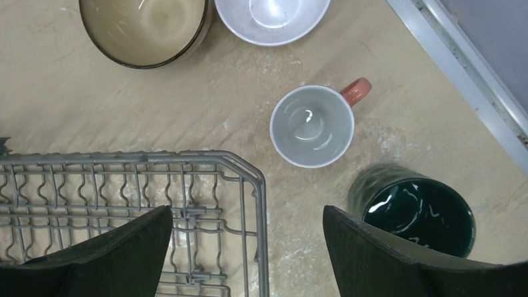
Where would you grab the dark teal mug, its left or right side, to pull it in toward the middle of the image?
Left

If horizontal pixel positions are counted from the image's left edge, is the dark teal mug's value smaller or larger than the gripper's?
Larger

